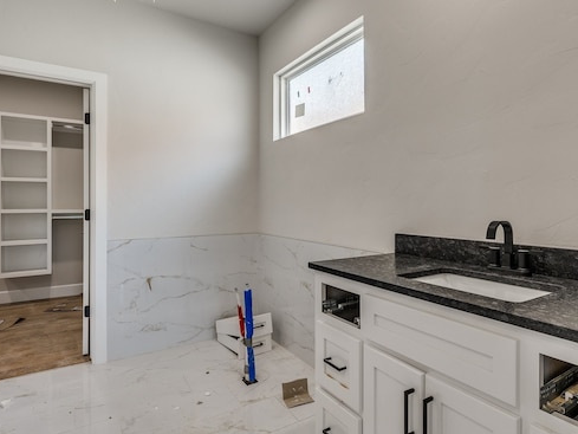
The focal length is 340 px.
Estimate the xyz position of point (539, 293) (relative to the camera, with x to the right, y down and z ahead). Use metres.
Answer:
(0.83, 0.25, 1.18)

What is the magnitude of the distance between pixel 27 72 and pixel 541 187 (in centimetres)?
313

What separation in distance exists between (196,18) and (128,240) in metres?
2.02

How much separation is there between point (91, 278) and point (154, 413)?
1.19m

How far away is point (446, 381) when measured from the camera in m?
1.02

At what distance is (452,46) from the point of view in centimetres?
163

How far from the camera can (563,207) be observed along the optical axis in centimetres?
130

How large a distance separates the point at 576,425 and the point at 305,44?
8.65 ft

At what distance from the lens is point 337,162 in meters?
2.33

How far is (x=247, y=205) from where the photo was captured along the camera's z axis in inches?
129

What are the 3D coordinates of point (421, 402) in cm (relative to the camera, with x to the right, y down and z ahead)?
(40, 56, 107)

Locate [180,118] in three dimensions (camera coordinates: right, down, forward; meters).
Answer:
(-0.95, -0.86, 2.91)

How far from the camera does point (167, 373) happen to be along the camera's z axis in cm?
248

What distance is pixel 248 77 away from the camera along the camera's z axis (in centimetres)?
323

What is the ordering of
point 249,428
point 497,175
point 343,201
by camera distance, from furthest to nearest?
point 343,201
point 249,428
point 497,175

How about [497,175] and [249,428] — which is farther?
[249,428]

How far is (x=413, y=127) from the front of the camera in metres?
1.83

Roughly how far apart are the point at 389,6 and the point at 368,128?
0.68m

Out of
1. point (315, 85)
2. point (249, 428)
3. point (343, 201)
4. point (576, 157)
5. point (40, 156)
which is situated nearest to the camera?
point (576, 157)

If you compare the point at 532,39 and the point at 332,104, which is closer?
the point at 532,39

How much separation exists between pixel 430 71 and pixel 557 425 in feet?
4.99

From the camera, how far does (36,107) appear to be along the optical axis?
3.90 metres

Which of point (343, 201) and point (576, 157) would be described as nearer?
point (576, 157)
